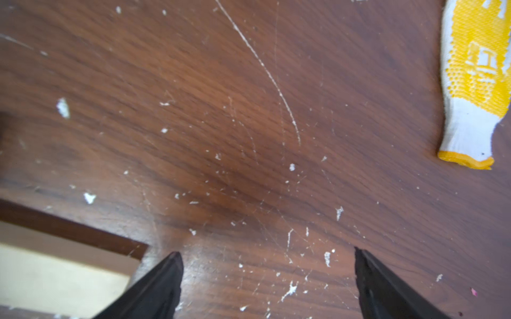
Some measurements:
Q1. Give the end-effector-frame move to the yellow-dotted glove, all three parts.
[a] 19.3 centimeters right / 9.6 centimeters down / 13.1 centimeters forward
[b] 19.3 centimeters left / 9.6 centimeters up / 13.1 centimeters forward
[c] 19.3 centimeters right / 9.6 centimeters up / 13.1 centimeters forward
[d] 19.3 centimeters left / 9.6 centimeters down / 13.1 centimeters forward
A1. [c] 19.3 centimeters right / 9.6 centimeters up / 13.1 centimeters forward

